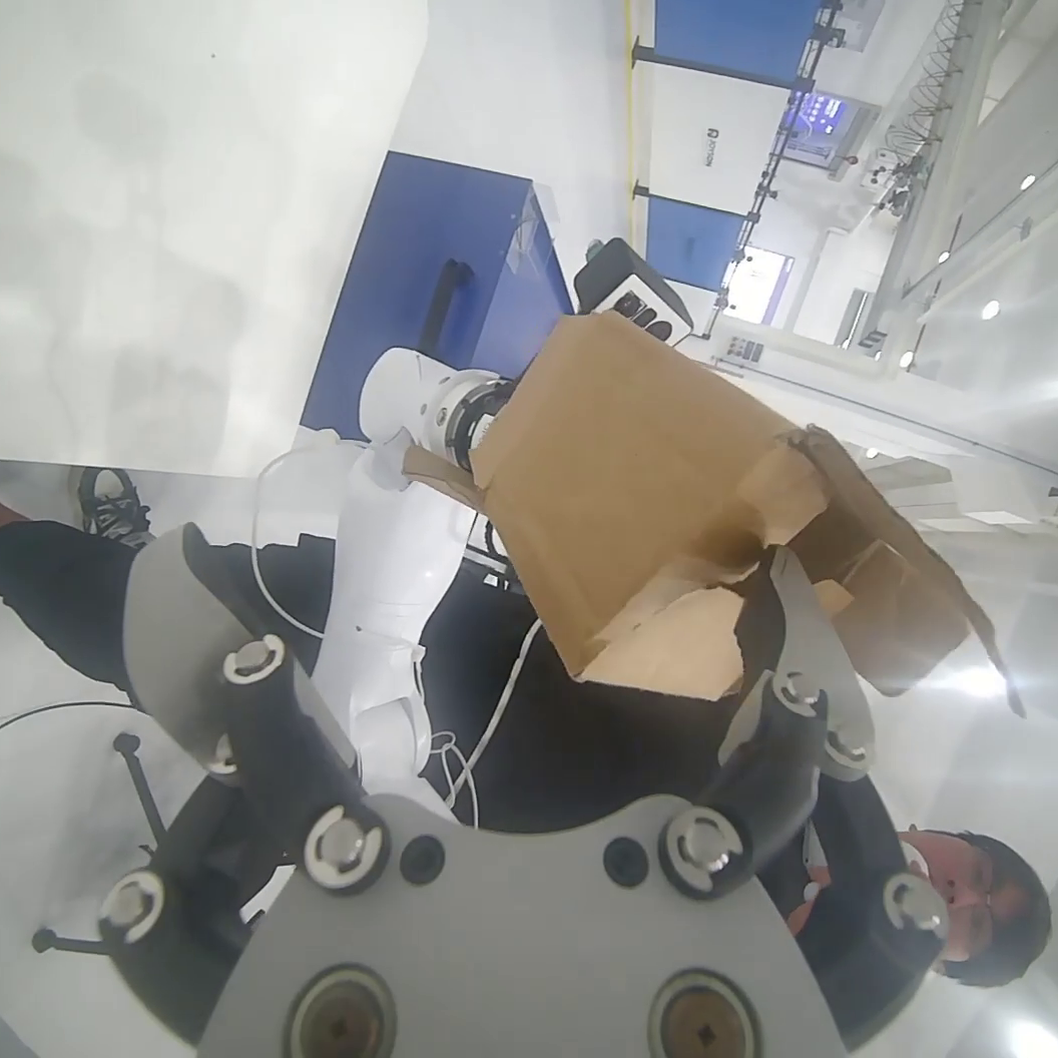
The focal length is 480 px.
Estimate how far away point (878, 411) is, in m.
5.314
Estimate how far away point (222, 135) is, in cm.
37.5
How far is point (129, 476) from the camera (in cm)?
107.6
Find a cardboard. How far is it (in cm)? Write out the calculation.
Location: (632, 483)
Endpoints: (572, 675), (840, 446)
Span in the image = sqrt((840 - 572)**2 + (675 - 446)**2) = 353 px
Physical span ~ 8.8 cm
Depth = focal length * physical span / span in the image = 480 * 8.8 / 353 = 12.0 cm
